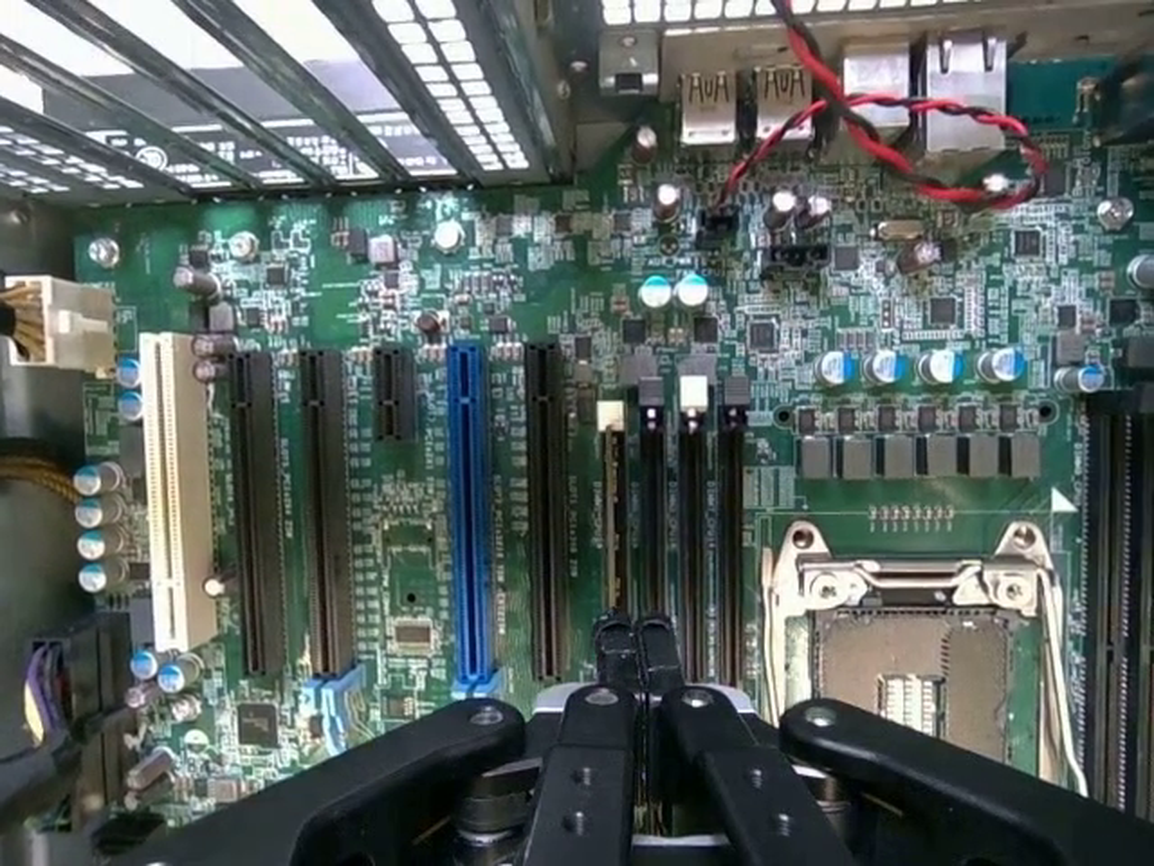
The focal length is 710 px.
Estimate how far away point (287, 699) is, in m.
0.204
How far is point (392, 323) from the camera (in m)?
0.195
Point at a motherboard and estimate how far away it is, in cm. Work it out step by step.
Location: (462, 423)
Edges: (93, 462), (1091, 424)
Span in pixels = √((1091 − 93)² + (462 − 424)²) = 999 px
True span ≈ 27.4 cm
Distance = focal length × true span / span in pixels = 710 × 27.4 / 999 = 19.5 cm
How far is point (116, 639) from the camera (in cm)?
19.9
